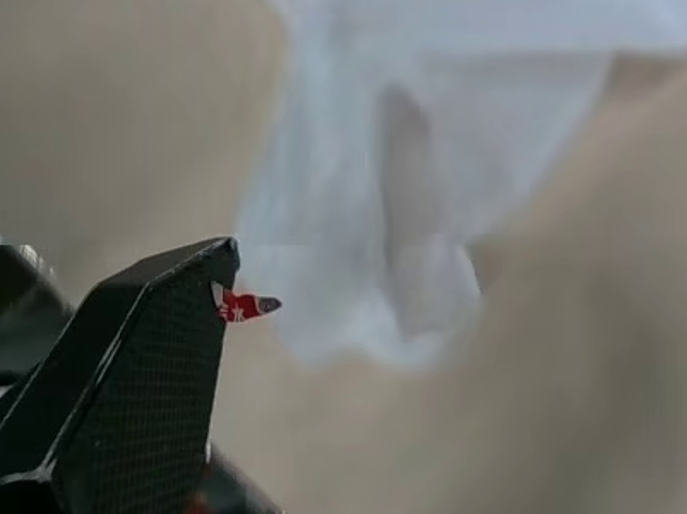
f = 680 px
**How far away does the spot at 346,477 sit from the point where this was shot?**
Approximately 17.7 centimeters

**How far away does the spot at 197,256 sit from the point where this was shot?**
Approximately 9.1 centimeters

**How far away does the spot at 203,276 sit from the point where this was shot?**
Approximately 9.1 centimeters

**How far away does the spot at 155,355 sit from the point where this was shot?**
Approximately 7.5 centimeters

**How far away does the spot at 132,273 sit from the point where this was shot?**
Approximately 8.4 centimeters

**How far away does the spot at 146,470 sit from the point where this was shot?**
Approximately 7.3 centimeters

